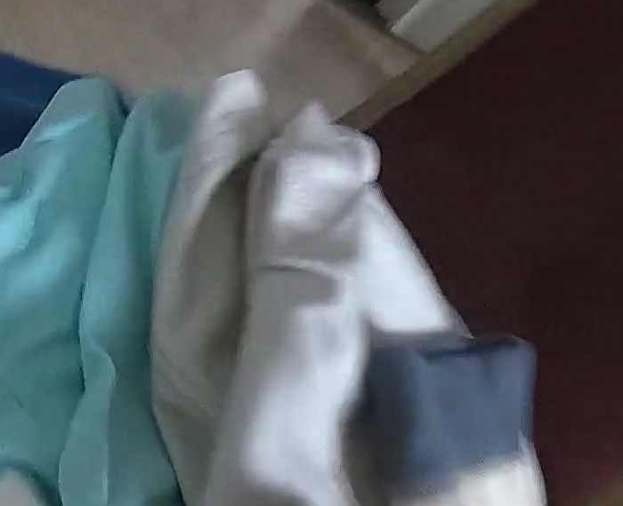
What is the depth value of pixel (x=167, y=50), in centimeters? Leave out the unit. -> 188.6
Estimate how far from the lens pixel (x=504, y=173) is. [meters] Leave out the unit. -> 0.466
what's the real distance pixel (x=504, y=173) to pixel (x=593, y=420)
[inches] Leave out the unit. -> 7.4
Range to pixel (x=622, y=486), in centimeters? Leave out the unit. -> 39.4
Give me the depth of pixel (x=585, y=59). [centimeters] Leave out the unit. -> 45.4
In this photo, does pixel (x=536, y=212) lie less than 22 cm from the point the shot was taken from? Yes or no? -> no
